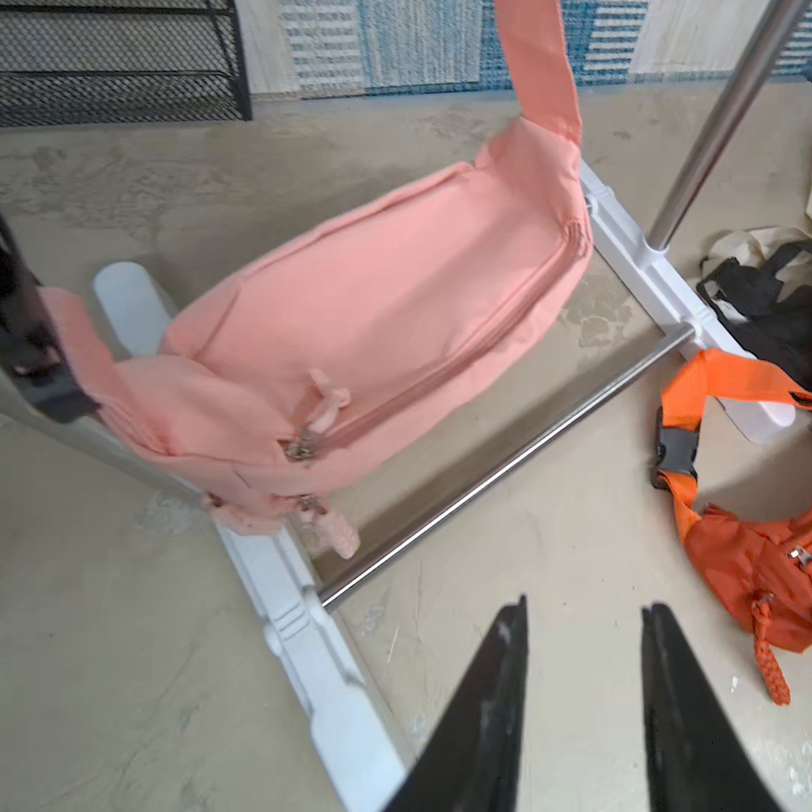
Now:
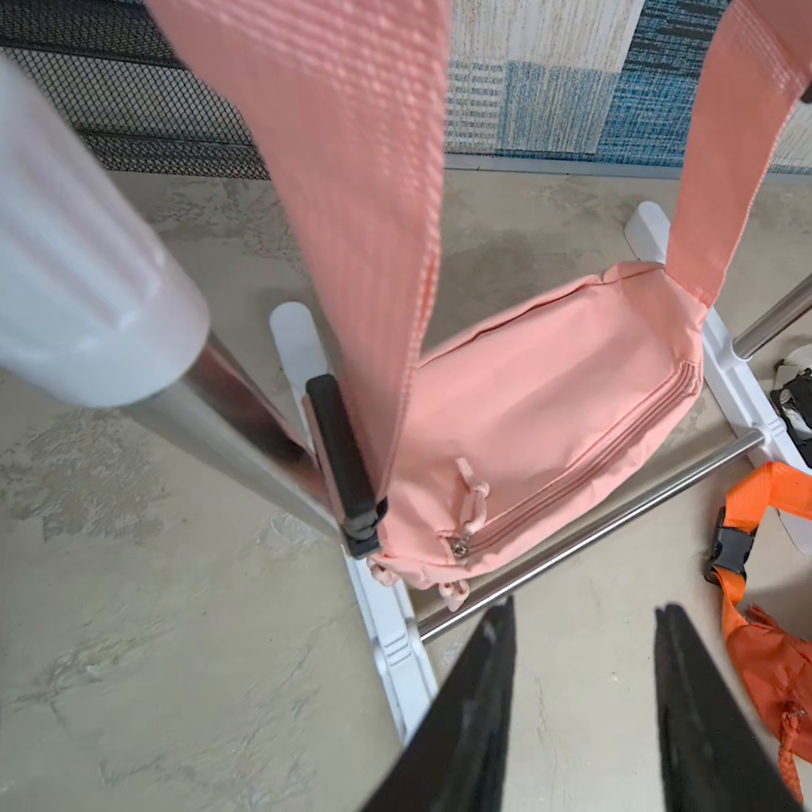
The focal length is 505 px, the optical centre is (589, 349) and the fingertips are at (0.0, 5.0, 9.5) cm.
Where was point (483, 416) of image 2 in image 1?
[345, 325]
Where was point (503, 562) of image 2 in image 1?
[374, 469]
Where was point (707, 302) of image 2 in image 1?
[574, 139]
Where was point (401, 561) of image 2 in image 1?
[197, 461]
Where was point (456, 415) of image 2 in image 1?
[308, 326]
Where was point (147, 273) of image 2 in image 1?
out of view
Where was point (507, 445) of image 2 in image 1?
[376, 350]
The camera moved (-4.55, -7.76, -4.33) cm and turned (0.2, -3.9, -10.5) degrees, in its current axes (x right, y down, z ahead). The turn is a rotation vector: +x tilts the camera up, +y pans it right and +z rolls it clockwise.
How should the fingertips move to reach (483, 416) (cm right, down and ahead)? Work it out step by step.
Match in image 1: (345, 325)
Lens distortion: small
Without the rotation = (345, 325) rotated by (-0.2, 3.9, 10.5) degrees = (394, 288)
Disparity in y = 288 − 416 = -128 px
Pixels from centre = 288 − 349 = -61 px
Depth = (focal length × move down − pixels from centre × move ahead) ÷ disparity = (505 × (-7.76) − (-61) × (-4.33)) ÷ (-128) = (-3918.8 − 264.13) ÷ (-128) = -4182.93 ÷ (-128) = 32.7 cm
Right of the camera ≈ -6.9 cm
Down from the camera ≈ 4.0 cm
Offset = (right, down, depth) − fingertips = (-6.9, 4.0, 32.7) − (0.0, 5.0, 9.5) = (-6.9, -1.0, 23.2) cm
Would closing now pinch that exact spot? no
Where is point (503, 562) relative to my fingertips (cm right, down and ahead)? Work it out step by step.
Match in image 1: (374, 469)
Lens distortion: small
Without the rotation = (374, 469) rotated by (-0.2, 3.9, 10.5) degrees = (396, 431)
Disparity in y = 431 − 562 = -131 px
Pixels from centre = 431 − 349 = 82 px
Depth = (focal length × move down − pixels from centre × move ahead) ÷ disparity = (505 × (-7.76) − 82 × (-4.33)) ÷ (-131) = (-3918.8 − (-355.06)) ÷ (-131) = -3563.74 ÷ (-131) = 27.2 cm
Right of the camera ≈ -4.6 cm
Down from the camera ≈ 10.7 cm
Offset = (right, down, depth) − fingertips = (-4.6, 10.7, 27.2) − (0.0, 5.0, 9.5) = (-4.6, 5.7, 17.7) cm
Would closing now pinch that exact spot? no
